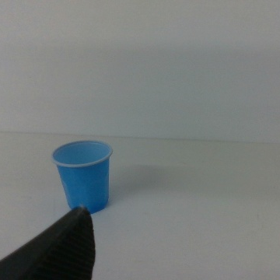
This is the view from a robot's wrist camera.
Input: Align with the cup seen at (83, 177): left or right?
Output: left
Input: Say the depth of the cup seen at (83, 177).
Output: 41.3 cm
